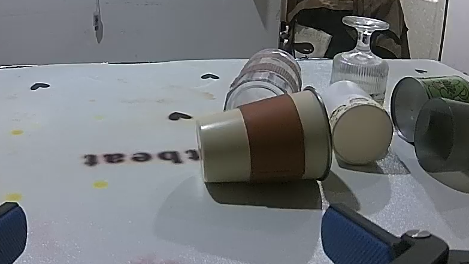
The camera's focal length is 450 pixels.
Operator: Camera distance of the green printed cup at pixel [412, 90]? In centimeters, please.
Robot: 45 cm
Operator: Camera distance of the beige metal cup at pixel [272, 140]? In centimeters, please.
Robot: 35 cm
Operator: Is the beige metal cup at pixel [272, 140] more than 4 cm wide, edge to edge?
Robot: Yes
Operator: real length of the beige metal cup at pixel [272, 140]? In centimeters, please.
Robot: 11 cm
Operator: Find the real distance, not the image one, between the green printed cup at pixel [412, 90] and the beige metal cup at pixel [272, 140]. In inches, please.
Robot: 9 in
